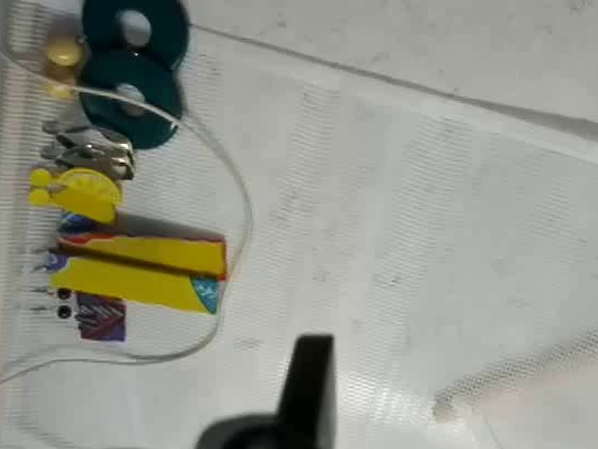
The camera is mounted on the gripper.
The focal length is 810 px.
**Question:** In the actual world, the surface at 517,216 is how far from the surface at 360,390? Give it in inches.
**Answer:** 5.7in

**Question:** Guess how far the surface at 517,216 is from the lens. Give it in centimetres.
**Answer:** 42.9cm

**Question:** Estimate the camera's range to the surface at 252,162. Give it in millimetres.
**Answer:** 456mm

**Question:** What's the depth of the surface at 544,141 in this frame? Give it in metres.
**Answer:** 0.412m

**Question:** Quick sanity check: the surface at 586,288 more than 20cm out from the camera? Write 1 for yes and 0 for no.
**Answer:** 1

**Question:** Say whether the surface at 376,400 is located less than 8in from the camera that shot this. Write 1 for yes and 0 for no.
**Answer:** 0

